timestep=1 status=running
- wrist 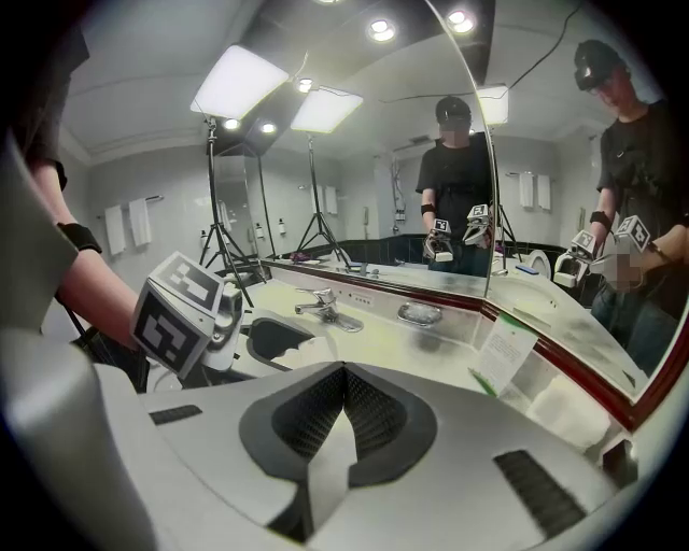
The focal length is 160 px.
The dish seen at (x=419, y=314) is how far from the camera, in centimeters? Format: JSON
{"estimate_cm": 38}

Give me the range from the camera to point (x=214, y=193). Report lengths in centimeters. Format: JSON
{"estimate_cm": 60}

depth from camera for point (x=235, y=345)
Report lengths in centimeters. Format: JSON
{"estimate_cm": 13}

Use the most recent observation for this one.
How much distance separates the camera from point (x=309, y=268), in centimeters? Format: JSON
{"estimate_cm": 75}

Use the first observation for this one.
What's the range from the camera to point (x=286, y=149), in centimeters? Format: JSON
{"estimate_cm": 147}

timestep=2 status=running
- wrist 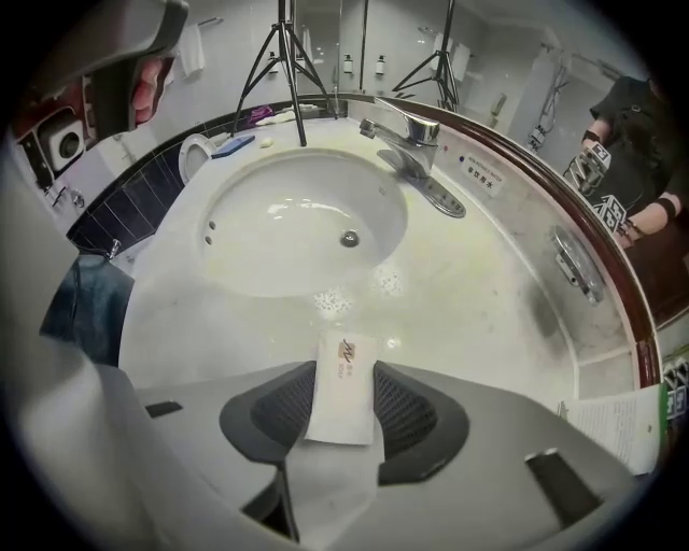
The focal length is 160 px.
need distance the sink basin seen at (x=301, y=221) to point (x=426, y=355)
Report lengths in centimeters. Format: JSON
{"estimate_cm": 37}

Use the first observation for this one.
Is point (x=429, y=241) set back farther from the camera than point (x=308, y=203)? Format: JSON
{"estimate": false}

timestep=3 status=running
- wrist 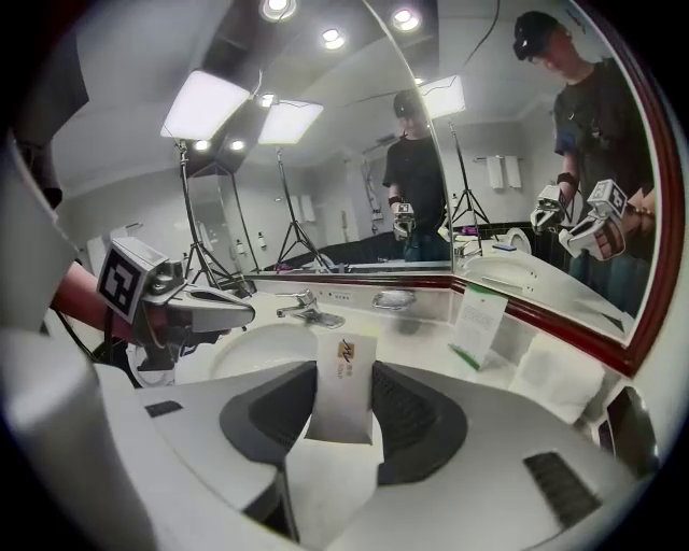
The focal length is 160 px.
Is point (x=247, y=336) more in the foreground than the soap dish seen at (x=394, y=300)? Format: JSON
{"estimate": false}

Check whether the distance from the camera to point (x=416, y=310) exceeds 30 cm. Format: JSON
{"estimate": true}

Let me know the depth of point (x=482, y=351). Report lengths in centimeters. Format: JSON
{"estimate_cm": 23}

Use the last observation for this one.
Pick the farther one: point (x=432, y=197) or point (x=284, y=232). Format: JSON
{"estimate": "point (x=284, y=232)"}

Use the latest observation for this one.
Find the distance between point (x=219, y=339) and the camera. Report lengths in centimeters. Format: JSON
{"estimate_cm": 53}

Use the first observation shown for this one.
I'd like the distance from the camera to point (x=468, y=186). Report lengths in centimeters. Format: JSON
{"estimate_cm": 69}

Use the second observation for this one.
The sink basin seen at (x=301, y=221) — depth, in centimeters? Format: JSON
{"estimate_cm": 37}

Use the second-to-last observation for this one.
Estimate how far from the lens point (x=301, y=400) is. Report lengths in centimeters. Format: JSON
{"estimate_cm": 8}

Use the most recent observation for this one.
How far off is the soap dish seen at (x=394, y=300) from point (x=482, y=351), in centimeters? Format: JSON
{"estimate_cm": 23}

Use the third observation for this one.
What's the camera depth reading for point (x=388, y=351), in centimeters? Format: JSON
{"estimate_cm": 35}

